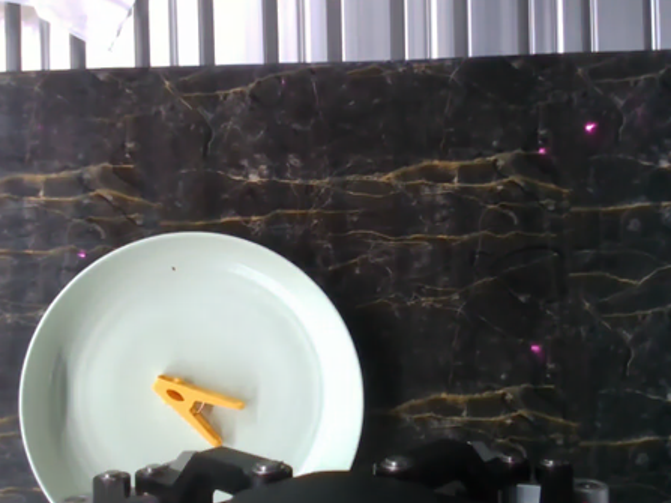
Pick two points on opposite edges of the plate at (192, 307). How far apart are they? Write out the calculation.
Real size ≈ 19.0 cm
Edge pixels: (21, 379), (351, 340)
Size in pixels = √((351 − 21)² + (379 − 340)²) = 332 px
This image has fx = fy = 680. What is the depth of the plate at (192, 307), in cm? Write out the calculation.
Distance = focal length × real size ÷ size in pixels = 680 × 19.0 ÷ 332 = 38.9 cm
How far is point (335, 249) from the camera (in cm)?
42.3
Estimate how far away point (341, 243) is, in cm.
42.4
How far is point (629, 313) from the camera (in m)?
0.43
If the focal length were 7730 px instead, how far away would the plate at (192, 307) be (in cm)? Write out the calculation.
Distance = focal length × real size ÷ size in pixels = 7730 × 19.0 ÷ 332 = 442.4 cm
